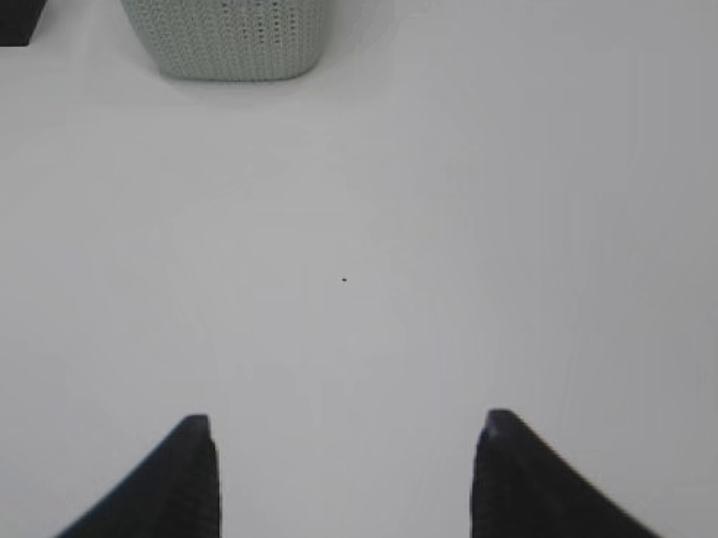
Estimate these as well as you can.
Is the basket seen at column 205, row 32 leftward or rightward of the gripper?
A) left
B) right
A
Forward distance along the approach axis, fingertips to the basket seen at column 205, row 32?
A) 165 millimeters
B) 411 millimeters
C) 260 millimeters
B
